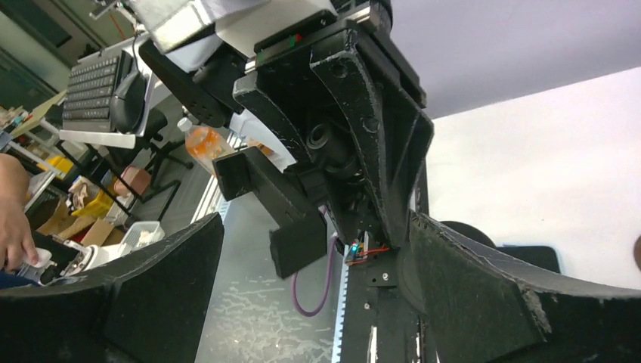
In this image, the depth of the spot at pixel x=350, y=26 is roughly 5 inches.
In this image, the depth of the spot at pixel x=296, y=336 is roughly 21 inches.
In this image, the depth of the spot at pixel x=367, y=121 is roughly 6 inches.
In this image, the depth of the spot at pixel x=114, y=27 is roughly 172 inches.
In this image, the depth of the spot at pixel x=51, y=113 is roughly 140 inches.
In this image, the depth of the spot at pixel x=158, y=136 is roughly 108 inches.
